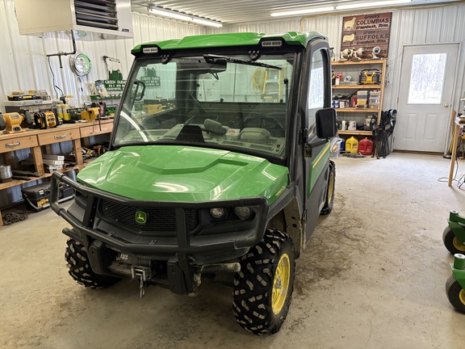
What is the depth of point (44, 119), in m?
4.883
